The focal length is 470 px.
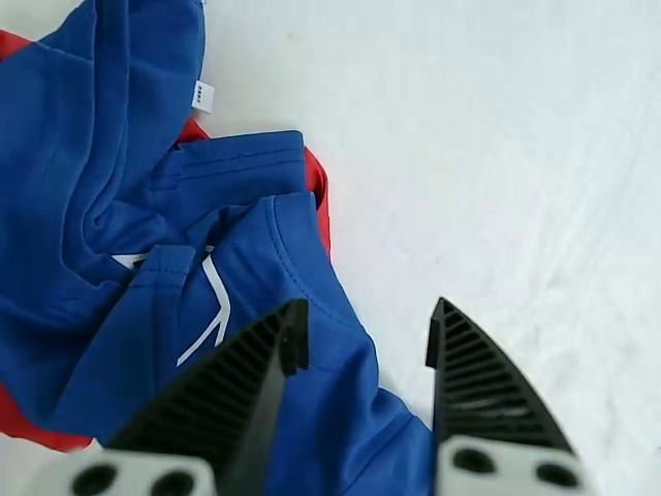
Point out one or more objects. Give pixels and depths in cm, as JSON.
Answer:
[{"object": "red shirt", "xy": [318, 190], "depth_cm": 22.2}, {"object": "crumpled blue shirt", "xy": [135, 238], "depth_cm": 19.3}]

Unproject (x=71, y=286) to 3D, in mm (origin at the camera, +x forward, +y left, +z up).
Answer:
(177, 93, -17)

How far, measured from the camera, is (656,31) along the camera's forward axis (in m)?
0.208

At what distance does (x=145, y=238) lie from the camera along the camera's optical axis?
195 millimetres

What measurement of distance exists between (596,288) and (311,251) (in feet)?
0.445

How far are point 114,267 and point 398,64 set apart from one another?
0.500 ft

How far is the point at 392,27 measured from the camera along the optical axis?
21.6 centimetres

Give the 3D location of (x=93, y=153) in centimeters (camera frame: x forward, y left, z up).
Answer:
(18.8, 9.0, 3.5)

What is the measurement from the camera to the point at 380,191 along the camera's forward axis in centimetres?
22.4

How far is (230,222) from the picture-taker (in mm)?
218

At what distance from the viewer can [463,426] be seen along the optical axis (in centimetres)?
8.4

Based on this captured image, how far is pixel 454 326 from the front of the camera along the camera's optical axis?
0.373 ft

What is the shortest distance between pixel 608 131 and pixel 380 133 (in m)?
0.103

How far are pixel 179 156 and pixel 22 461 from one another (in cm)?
19.4

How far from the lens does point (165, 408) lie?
0.090 meters
